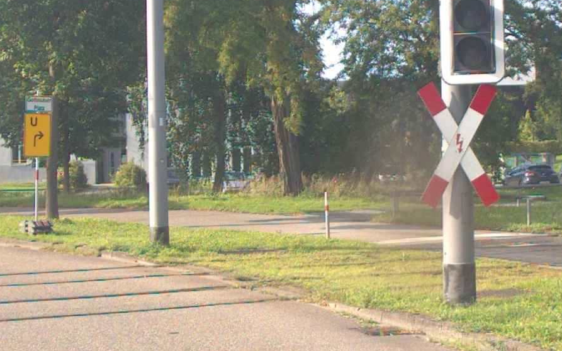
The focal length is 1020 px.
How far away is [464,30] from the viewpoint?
34.8m

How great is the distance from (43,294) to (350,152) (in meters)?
29.7

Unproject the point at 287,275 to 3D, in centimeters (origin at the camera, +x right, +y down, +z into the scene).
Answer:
(10, 130, 1395)

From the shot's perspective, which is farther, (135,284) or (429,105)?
(135,284)

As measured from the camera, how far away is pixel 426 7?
1351 inches

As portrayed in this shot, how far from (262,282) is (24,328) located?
4326mm

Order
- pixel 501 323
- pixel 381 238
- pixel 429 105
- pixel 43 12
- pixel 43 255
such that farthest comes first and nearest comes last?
pixel 43 12 > pixel 381 238 > pixel 43 255 > pixel 429 105 > pixel 501 323

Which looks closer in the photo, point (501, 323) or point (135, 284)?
point (501, 323)

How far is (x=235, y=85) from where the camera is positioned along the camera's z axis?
4103 cm

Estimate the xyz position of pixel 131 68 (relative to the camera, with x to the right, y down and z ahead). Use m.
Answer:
(-3.49, -2.38, 23.70)

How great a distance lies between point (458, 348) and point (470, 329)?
303mm

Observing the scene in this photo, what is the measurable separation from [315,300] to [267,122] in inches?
1164

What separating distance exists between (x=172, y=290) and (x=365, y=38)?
2489cm

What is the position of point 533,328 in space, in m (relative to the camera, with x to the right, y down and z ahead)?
(2.15, 1.24, 8.63)

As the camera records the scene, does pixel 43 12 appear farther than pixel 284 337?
Yes

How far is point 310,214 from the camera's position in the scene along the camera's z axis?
27905 millimetres

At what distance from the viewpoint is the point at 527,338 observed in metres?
8.25

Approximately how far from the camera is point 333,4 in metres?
37.3

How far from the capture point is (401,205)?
30.4 m

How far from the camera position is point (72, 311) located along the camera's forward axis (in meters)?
11.1

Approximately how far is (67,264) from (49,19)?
312 inches

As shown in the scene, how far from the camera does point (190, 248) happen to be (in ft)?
59.3

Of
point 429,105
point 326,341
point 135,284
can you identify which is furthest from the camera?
point 135,284
